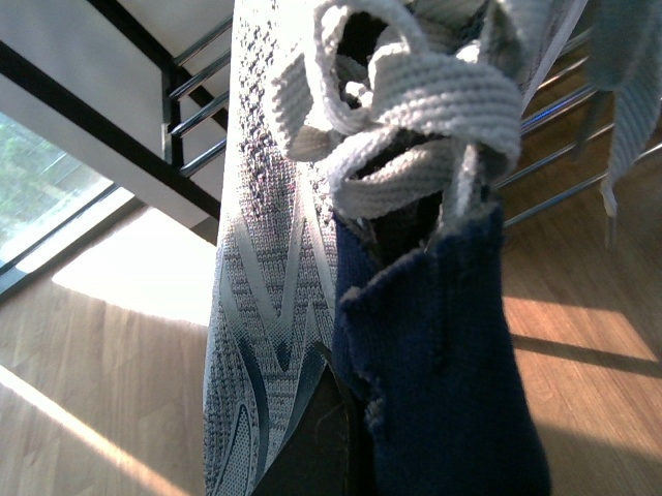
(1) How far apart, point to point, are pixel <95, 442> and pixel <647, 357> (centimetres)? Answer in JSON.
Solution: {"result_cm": 109.6}
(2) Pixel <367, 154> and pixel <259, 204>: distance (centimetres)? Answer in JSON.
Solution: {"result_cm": 7.2}
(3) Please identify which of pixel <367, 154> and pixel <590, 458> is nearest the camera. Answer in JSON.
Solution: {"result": "pixel <367, 154>"}
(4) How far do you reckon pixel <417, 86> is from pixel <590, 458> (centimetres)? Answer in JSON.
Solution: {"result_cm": 55.4}
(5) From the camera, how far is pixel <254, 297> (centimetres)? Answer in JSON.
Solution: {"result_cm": 13.3}
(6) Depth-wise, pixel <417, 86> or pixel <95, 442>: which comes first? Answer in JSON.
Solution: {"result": "pixel <417, 86>"}
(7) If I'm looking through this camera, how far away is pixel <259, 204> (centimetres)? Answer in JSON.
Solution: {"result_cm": 13.1}
